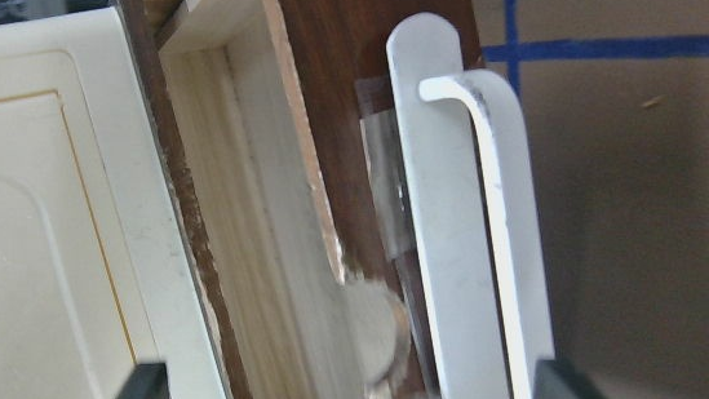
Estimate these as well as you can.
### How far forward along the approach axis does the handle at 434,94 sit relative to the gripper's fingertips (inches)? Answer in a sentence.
Depth-wise, along the approach, the handle at 434,94 lies in front of the fingers by 1.6 inches.

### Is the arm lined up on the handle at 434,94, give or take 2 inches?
Nope

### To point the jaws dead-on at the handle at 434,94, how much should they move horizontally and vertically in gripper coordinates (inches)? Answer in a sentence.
The in-plane displacement from the gripper axis to the handle at 434,94 amounts to 1.1 inches to the right and 2.7 inches up.

